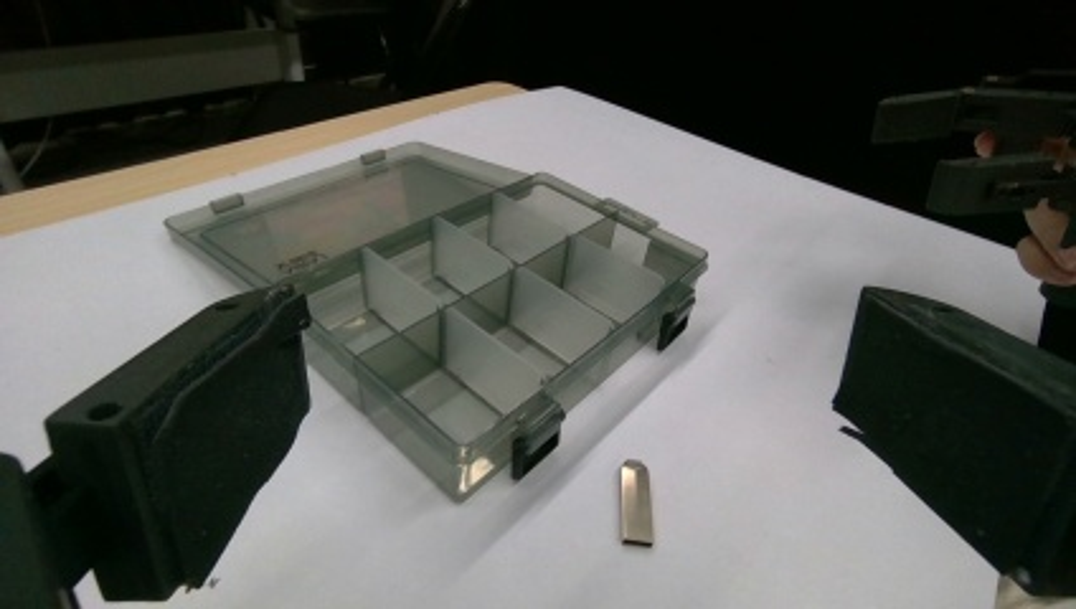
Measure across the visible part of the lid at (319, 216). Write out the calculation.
True size ≈ 19.6 cm
Opposite edges: (210, 253), (482, 162)
Size in the image = √((482 - 210)² + (253 - 162)²) = 287 px
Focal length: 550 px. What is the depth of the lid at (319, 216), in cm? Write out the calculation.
Depth = focal length · true size / size in the image = 550 · 19.6 / 287 = 37.6 cm
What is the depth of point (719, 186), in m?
0.489
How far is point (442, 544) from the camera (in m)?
0.209
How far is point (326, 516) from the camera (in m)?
0.212
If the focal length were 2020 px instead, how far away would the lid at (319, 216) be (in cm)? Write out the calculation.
Depth = focal length · true size / size in the image = 2020 · 19.6 / 287 = 138.0 cm
